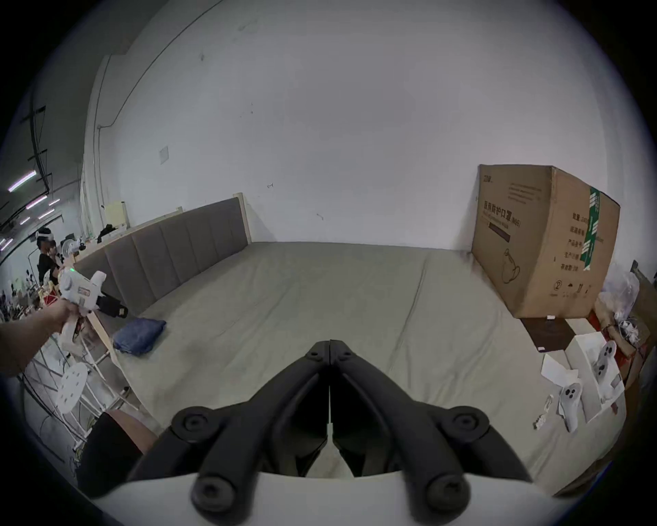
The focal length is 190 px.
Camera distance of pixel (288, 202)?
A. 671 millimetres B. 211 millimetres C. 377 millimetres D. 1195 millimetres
D
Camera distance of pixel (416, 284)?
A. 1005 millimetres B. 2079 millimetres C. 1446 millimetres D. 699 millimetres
D
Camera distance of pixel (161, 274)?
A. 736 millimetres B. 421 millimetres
A
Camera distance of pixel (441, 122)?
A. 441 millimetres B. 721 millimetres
B
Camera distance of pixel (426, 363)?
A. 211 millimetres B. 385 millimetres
B
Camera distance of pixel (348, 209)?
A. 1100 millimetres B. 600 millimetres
A
